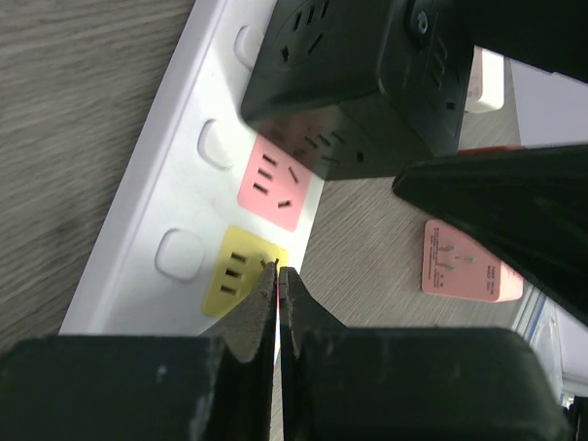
The point at (17, 304) vs the point at (585, 206): how much deeper into the scene is the first?
[1] 24 millimetres
[2] 99 millimetres
[3] 49 millimetres
[1]
how far away is the point at (119, 303) from the camera in this shot
[1] 226 millimetres
[2] 112 millimetres
[3] 456 millimetres
[2]
Where along the depth axis is the point at (435, 110), counting from the camera?
[1] 260 millimetres
[2] 31 millimetres
[3] 63 millimetres
[4] 128 millimetres
[4]
camera distance: the point at (566, 46) less than the point at (205, 132)?
[1] No
[2] Yes
[1]
distance camera the point at (42, 321)
[1] 123 millimetres
[2] 66 millimetres
[3] 36 millimetres
[1]
Report the point-to-point distance between the point at (585, 206) and the point at (435, 110).
[1] 21 millimetres
[2] 33 millimetres
[3] 85 millimetres
[4] 53 millimetres
[4]
Please give distance of the point at (119, 303) from the point at (17, 304).
[1] 37 millimetres
[2] 57 millimetres
[1]
